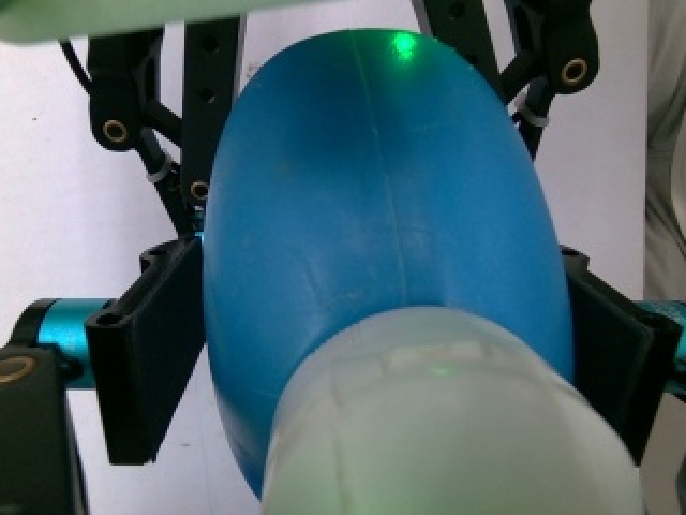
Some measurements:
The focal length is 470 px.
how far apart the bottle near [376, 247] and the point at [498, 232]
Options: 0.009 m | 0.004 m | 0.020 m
0.020 m
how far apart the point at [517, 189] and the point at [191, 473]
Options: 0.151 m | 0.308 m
0.308 m
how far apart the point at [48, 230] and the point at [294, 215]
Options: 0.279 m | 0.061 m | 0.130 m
0.279 m
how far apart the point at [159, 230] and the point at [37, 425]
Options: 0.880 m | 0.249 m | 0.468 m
0.249 m
